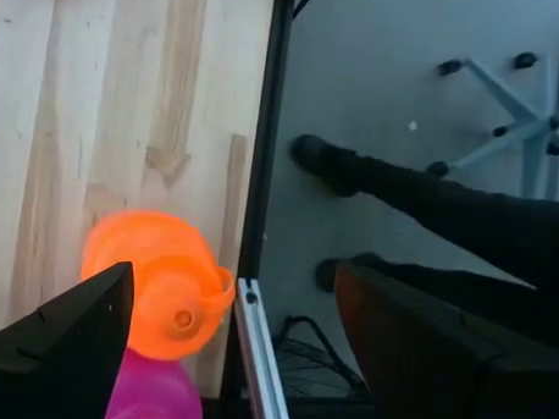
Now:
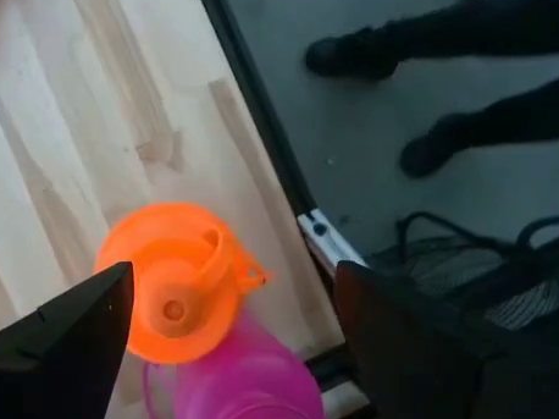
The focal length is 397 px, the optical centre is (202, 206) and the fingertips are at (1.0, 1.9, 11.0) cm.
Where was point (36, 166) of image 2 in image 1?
[54, 109]
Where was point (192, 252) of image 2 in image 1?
[202, 276]
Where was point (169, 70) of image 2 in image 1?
[209, 103]
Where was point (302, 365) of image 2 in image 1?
[198, 398]
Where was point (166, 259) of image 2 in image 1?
[178, 274]
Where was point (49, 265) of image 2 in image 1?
[13, 198]
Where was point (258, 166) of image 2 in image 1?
[232, 221]
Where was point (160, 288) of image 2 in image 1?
[176, 298]
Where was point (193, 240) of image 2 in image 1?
[205, 266]
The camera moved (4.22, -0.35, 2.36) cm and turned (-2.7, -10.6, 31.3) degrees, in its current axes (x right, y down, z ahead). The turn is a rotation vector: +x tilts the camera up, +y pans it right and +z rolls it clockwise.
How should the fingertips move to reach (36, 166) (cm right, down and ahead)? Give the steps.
Same point in image 1: (54, 109)
Lens distortion: small
Without the rotation = (54, 109) rotated by (2.7, 10.6, -31.3) degrees = (97, 164)
Parallax in x = 97 - 36 = 61 px
Pixels from centre = 97 - 202 = -105 px
Depth = (focal length × move right - pixels from centre × move ahead) / parallax = (397 × 4.22 - (-105) × 2.36) / 61 = (1675.34 - (-247.8)) / 61 = 1923.14 / 61 = 31.5 cm
Right of the camera = (x - centre x) × depth / focal length = (36 - 202) × 31.5 / 397 = -13.2 cm
Down from the camera = (y - centre y) × depth / focal length = (166 - 206) × 31.5 / 397 = -3.2 cm
Offset = (right, down, depth) - fingertips = (-13.2, -3.2, 31.5) - (1.0, 1.9, 11.0) = (-14.2, -5.1, 20.5) cm
Between the fingers? no
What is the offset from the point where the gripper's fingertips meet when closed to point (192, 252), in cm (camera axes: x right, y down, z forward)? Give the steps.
Same point in image 1: (202, 276)
Lens distortion: small
Without the rotation = (202, 276) rotated by (2.7, 10.6, -31.3) degrees = (305, 229)
Parallax in x = 305 - 192 = 113 px
Pixels from centre = 305 - 202 = 103 px
Depth = (focal length × move right - pixels from centre × move ahead) / parallax = (397 × 4.22 - 103 × 2.36) / 113 = (1675.34 - 243.08) / 113 = 1432.26 / 113 = 12.7 cm
Right of the camera = (x - centre x) × depth / focal length = (192 - 202) × 12.7 / 397 = -0.3 cm
Down from the camera = (y - centre y) × depth / focal length = (252 - 206) × 12.7 / 397 = 1.5 cm
Offset = (right, down, depth) - fingertips = (-0.3, 1.5, 12.7) - (1.0, 1.9, 11.0) = (-1.3, -0.4, 1.7) cm
Between the fingers? no
